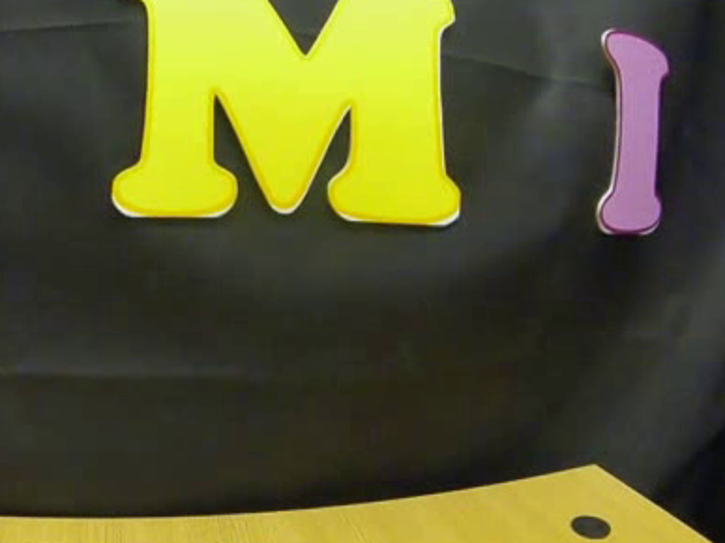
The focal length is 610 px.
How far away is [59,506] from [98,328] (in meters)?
0.226

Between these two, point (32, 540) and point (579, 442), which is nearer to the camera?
point (32, 540)

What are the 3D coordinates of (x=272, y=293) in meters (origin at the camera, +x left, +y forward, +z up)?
(0.083, 0.549, -0.023)

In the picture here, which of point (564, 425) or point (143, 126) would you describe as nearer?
point (143, 126)

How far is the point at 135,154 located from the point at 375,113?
225mm

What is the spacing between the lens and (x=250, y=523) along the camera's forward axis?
0.589m

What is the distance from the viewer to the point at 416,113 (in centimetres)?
57.0

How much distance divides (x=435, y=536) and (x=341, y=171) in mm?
464

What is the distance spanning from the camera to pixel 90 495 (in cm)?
51.3

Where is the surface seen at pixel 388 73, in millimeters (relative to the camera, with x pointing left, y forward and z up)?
(-37, 550, 212)

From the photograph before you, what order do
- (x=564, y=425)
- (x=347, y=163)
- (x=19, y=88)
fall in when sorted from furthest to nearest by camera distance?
(x=564, y=425) → (x=347, y=163) → (x=19, y=88)

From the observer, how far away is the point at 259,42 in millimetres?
498

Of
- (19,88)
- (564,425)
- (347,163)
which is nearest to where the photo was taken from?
(19,88)

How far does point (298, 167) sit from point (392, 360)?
9.30 inches

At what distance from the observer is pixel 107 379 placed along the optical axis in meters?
0.498

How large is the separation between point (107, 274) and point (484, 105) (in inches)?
16.54

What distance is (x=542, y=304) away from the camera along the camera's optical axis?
67.7cm

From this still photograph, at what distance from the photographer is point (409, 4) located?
21.79 inches

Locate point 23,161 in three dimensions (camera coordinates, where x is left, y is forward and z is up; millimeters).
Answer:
(274, 434, 112)

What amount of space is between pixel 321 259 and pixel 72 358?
0.253 meters

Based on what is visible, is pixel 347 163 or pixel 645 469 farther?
pixel 645 469

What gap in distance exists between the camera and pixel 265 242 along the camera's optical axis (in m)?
0.537

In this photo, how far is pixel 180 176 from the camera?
19.36 inches
